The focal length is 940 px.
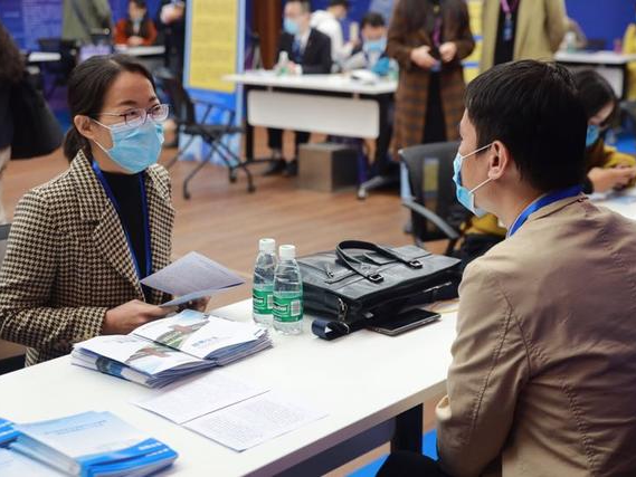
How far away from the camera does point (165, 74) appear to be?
26.1 feet

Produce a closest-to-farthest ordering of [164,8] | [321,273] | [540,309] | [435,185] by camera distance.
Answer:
[540,309] < [321,273] < [435,185] < [164,8]

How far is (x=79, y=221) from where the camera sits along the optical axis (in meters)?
2.39

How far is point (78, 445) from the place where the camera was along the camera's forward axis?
62.6 inches

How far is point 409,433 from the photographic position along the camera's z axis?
2.16 meters

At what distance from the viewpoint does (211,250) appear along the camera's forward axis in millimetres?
5773

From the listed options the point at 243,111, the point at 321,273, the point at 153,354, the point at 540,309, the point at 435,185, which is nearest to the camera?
the point at 540,309

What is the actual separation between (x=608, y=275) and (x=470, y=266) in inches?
9.3

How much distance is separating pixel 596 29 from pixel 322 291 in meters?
10.3

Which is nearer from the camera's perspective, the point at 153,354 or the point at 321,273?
the point at 153,354

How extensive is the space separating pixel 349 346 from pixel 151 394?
50 centimetres

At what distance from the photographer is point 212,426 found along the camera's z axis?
5.76 feet

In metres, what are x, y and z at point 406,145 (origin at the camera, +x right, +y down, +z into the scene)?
(0.59, -0.62, 6.23)

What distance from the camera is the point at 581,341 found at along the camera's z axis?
1.56m

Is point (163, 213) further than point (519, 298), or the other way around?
point (163, 213)

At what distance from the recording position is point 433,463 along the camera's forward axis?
191 cm

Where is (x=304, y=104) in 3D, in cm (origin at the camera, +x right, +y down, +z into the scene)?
(-11, -110, 768)

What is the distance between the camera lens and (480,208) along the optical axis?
2.01 metres

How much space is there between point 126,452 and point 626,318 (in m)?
0.88

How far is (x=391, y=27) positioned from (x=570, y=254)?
15.8ft

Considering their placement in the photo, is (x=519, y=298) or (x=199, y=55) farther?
(x=199, y=55)

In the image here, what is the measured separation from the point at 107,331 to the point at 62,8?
10.6 m

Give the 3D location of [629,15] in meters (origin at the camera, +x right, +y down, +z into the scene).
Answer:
(3.76, -2.70, 11.29)
